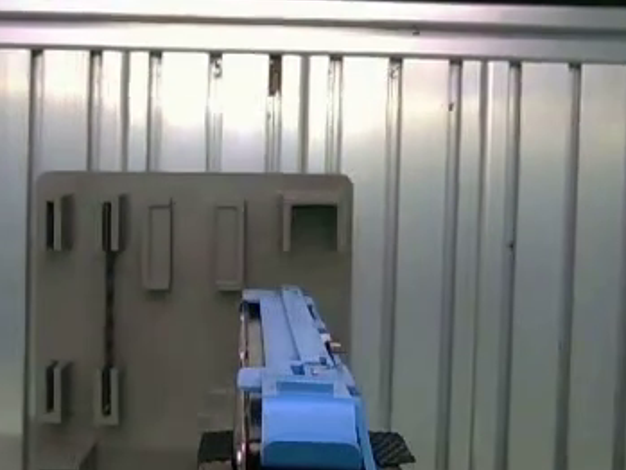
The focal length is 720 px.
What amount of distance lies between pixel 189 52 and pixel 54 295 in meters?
0.18

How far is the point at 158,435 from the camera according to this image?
0.48 m

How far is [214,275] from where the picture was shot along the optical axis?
467mm

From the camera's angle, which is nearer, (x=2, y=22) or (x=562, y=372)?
(x=2, y=22)

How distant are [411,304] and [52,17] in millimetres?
309

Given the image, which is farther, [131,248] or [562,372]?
[562,372]

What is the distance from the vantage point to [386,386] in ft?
1.62

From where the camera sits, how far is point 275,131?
1.571 feet

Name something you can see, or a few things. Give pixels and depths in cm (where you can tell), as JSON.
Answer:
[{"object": "ribbed aluminium tabletop", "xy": [578, 293], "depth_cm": 49.9}, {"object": "flat silver blue-railed metal disk", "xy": [295, 372]}, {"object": "grey slotted plastic plate", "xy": [185, 365], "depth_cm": 47.3}]

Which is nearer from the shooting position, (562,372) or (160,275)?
(160,275)

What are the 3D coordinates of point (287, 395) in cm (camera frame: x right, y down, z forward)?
(-0.5, 3.0, 13.6)

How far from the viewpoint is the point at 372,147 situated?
0.48 metres

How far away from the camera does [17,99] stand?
45.8 centimetres

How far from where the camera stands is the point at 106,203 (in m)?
0.44

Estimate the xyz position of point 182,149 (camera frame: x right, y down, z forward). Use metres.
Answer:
(-0.088, -0.057, 0.469)

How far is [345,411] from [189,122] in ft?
1.20

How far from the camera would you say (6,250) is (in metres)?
0.47

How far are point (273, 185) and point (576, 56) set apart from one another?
0.722 ft
